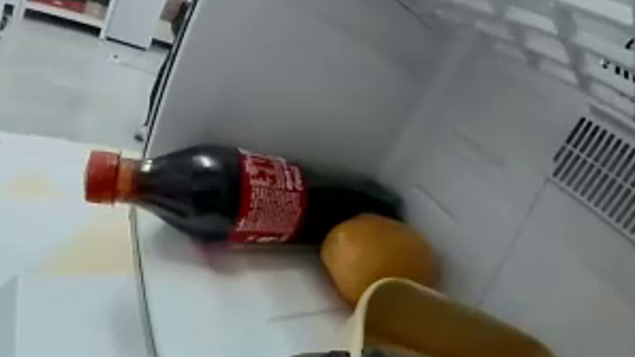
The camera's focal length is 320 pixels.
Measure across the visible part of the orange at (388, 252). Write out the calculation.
True size ≈ 7.7 cm
Endpoints: (322, 268), (428, 243)
Apparent size = √((428 − 322)² + (268 − 243)²) = 109 px
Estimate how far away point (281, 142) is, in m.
0.240
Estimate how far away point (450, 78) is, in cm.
27.1
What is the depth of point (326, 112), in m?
0.244
